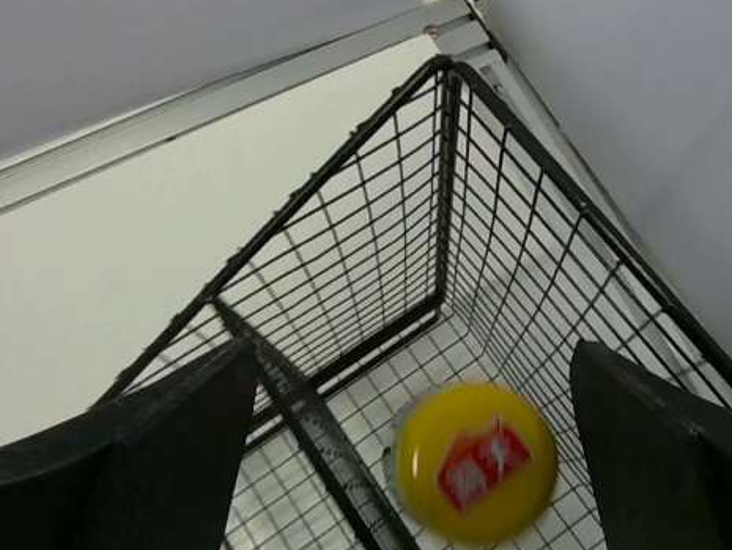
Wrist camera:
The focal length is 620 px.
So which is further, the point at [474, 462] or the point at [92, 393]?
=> point at [92, 393]
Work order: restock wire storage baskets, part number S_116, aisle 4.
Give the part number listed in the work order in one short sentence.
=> The part number is S_116.
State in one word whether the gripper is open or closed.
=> Open
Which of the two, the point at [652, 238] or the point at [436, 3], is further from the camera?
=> point at [436, 3]
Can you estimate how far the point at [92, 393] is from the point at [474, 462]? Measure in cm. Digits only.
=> 31.5
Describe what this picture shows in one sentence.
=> A robot gripper's dark fingers reach over a black wire mesh basket on a white surface, with a round yellow-topped item bearing a red label inside it.
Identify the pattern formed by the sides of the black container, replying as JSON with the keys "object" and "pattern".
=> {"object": "black container", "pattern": "grid"}
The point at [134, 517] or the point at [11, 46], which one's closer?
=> point at [134, 517]
